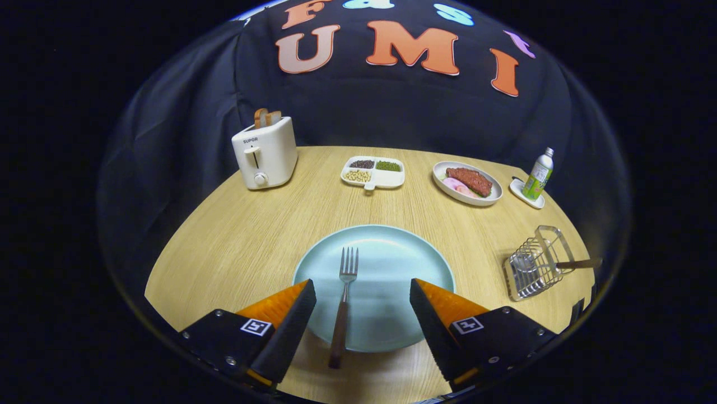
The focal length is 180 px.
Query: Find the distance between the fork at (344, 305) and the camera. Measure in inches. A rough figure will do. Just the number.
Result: 7
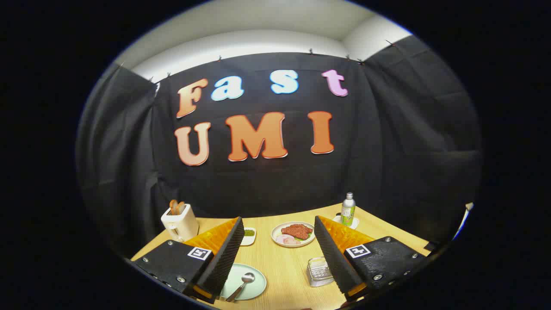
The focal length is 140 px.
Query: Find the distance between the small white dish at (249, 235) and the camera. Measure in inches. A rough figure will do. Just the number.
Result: 21
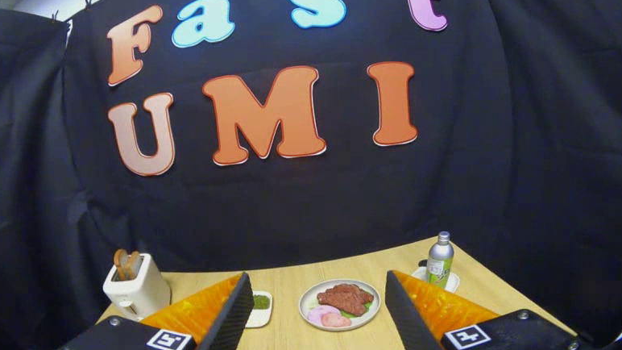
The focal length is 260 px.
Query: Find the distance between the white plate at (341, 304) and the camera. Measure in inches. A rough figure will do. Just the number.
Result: 21
